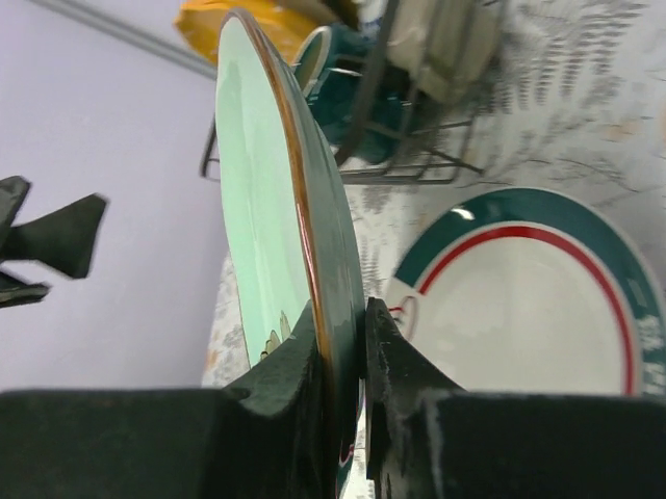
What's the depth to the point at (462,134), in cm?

33.8 centimetres

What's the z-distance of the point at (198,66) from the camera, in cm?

93.8 centimetres

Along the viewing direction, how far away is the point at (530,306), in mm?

251 millimetres

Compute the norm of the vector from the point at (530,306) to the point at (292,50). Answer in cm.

32.4 centimetres

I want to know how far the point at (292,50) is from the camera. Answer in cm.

43.2 centimetres

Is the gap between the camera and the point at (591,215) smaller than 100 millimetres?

No

